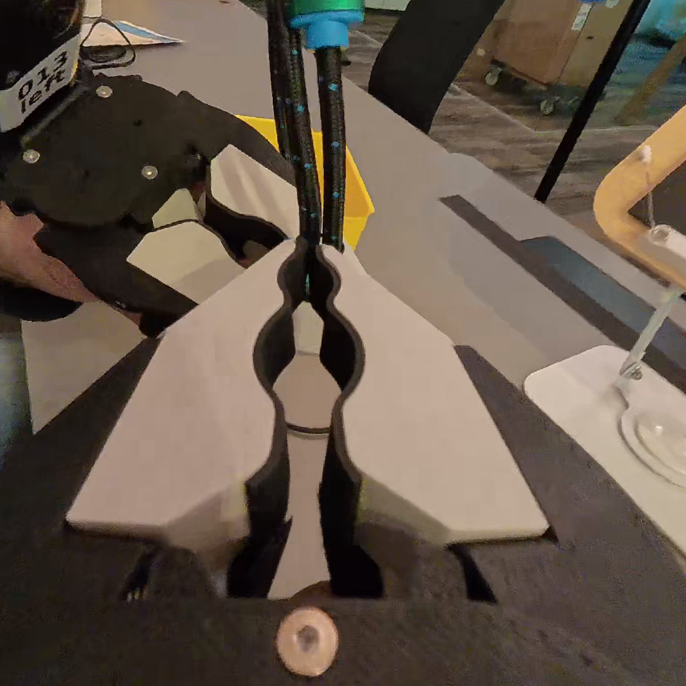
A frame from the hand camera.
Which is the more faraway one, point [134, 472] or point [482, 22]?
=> point [482, 22]
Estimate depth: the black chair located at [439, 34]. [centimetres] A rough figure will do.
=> 124 centimetres
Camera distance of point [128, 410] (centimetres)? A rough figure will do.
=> 8 centimetres
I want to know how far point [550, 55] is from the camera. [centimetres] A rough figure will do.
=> 345 centimetres
